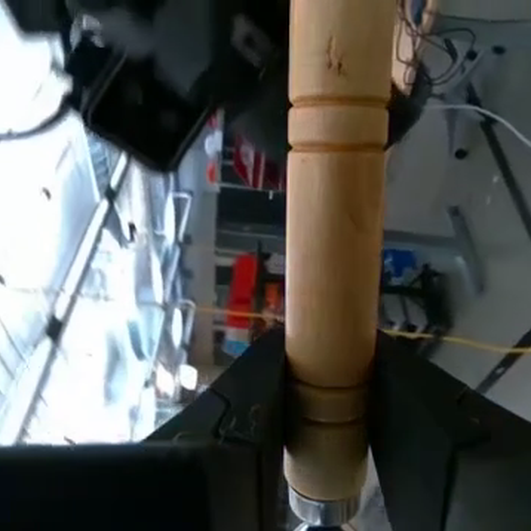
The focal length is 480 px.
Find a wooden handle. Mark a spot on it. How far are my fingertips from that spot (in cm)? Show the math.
Where the fingertips would meet: pixel (325, 355), depth ~ 11.0 cm
Wooden handle: pixel (341, 28), depth ~ 7.1 cm
Forward = object depth - fingertip depth = 7.1 - 11.0 = -3.9 cm
Right of the fingertips ~ -0.1 cm
Down from the fingertips ~ -5.5 cm
Distance = sqrt(forward**2 + right**2 + down**2) = sqrt((-3.9)**2 + (-0.1)**2 + (-5.5)**2) = 6.7 cm
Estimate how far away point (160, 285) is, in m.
5.508
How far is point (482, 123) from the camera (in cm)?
285.5
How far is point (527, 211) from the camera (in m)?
2.306
